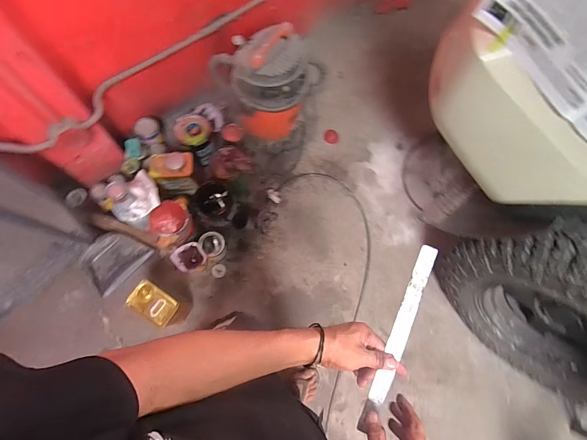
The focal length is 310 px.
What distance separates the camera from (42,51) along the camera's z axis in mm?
900

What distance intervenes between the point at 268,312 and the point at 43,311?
3.055 feet

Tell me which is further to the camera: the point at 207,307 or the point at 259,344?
the point at 207,307

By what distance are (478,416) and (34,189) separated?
1938mm

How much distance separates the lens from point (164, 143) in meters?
1.473

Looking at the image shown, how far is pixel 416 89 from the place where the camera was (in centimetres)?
155.8

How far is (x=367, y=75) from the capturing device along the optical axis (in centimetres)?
167.7

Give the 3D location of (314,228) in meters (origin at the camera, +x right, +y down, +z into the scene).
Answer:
(0.097, 0.040, 1.463)

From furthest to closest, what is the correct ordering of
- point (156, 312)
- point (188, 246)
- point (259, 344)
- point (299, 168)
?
1. point (299, 168)
2. point (188, 246)
3. point (156, 312)
4. point (259, 344)

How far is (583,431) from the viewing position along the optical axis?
119.3cm

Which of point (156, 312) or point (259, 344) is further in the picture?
point (156, 312)

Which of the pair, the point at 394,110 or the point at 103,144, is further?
the point at 394,110

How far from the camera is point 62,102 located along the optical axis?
3.053ft

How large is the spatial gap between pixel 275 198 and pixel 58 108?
0.852 m

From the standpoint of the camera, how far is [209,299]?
1.366 meters

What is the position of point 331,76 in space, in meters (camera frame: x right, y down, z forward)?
(0.192, -0.722, 1.558)

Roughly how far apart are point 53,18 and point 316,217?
1128 mm

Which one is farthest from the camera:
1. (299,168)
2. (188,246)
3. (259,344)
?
(299,168)

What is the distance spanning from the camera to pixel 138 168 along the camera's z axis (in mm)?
1341

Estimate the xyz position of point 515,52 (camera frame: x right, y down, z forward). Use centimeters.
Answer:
(46.9, -35.4, 65.7)

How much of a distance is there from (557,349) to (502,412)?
37.4 cm

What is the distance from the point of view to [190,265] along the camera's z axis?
1261mm

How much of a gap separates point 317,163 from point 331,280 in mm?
576
